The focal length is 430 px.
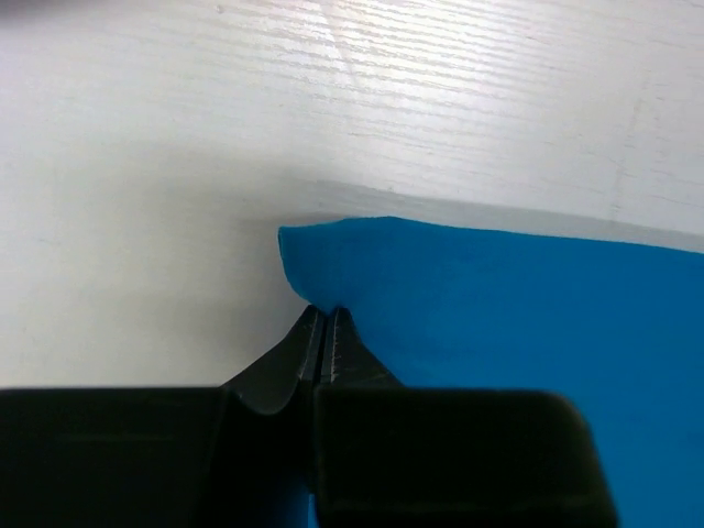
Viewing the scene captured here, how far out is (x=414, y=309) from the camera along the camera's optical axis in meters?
0.185

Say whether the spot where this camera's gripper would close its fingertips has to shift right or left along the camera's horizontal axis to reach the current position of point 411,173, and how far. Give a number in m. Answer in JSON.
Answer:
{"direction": "right", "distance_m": 0.034}

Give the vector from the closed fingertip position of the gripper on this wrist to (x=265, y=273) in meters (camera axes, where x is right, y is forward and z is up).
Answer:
(-0.029, 0.043, 0.014)

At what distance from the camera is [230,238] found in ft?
0.612

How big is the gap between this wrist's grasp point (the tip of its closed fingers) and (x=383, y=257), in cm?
4.1

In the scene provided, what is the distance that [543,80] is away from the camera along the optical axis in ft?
0.569

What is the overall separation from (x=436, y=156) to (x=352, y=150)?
3.5 centimetres

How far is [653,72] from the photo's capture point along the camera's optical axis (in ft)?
0.574

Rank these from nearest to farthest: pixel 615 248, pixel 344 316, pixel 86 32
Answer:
pixel 344 316 < pixel 86 32 < pixel 615 248

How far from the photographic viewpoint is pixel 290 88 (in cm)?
16.9

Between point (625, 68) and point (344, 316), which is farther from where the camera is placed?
point (625, 68)

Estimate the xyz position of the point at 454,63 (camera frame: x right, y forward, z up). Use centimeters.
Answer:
(4.4, 17.0, 8.1)

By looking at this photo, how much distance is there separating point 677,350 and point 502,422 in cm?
21.9

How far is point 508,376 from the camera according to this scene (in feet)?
0.649

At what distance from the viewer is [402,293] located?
0.182m

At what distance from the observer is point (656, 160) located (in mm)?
187

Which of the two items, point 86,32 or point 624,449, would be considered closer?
point 86,32

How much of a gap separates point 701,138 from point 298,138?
0.173 m

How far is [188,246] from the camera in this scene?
7.36 inches

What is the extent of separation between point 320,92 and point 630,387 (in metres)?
0.195

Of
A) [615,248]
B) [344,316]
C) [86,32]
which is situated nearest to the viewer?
[344,316]

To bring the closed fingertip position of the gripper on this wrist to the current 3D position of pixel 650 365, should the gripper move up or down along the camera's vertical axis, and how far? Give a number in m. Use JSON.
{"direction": "down", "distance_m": 0.029}

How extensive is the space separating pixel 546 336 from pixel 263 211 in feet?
0.450

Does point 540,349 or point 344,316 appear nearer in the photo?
point 344,316

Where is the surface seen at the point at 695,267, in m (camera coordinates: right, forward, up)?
(0.157, 0.191, 0.000)

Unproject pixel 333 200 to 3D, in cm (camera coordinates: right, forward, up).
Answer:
(-0.4, 18.4, 2.9)

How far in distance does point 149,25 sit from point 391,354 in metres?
0.161
